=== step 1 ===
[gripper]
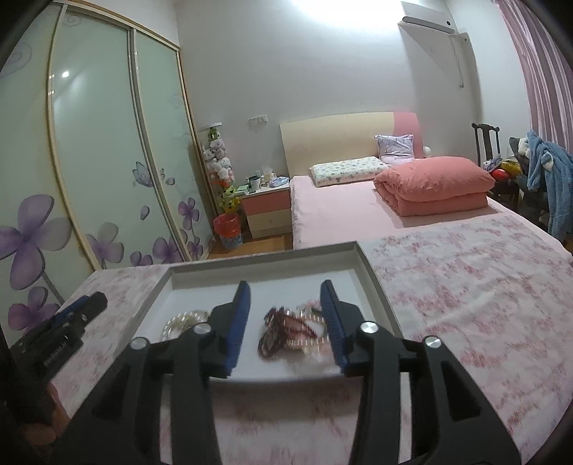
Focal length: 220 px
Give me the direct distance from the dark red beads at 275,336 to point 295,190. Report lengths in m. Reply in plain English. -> ~1.658 m
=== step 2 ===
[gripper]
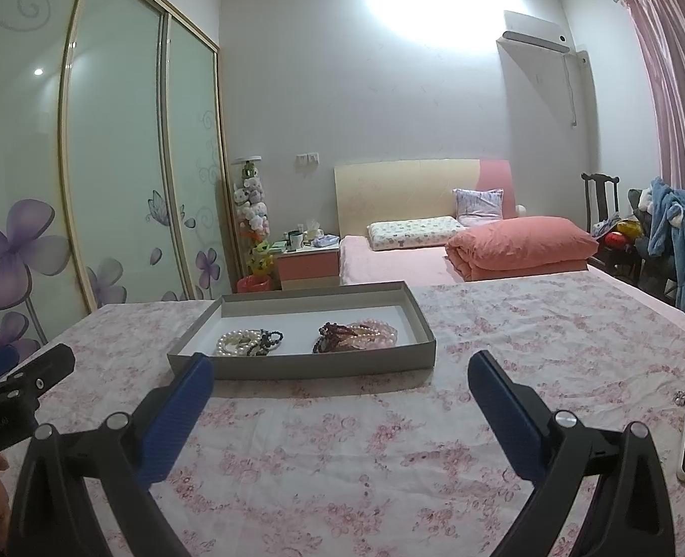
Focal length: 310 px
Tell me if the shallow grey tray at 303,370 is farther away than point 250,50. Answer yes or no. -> no
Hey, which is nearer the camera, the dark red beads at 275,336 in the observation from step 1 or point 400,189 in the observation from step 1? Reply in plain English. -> Closer: the dark red beads at 275,336 in the observation from step 1
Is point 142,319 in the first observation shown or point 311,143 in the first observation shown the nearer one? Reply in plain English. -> Pretty sure it's point 142,319 in the first observation shown.
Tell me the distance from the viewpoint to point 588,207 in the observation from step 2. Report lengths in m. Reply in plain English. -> Roughly 1.922 m from the viewpoint.
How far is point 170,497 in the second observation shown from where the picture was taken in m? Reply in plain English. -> 0.176 m or so.
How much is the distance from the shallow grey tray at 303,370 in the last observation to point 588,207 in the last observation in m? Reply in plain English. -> Looks like 2.716 m.
